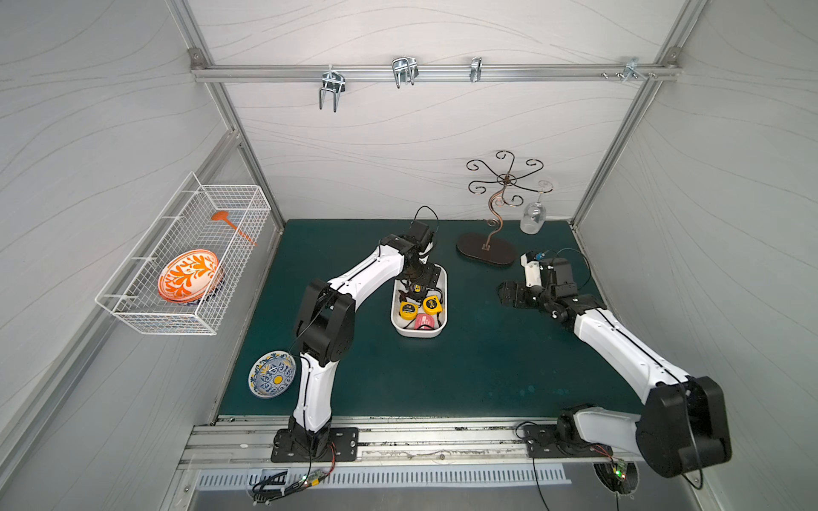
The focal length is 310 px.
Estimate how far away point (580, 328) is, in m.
0.585
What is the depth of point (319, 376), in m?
0.567
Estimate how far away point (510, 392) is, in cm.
83.4
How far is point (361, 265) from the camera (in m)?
0.612
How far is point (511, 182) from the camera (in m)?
0.904
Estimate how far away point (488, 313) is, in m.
0.905
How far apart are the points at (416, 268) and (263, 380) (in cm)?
50.9
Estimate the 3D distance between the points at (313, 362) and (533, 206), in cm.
72.7
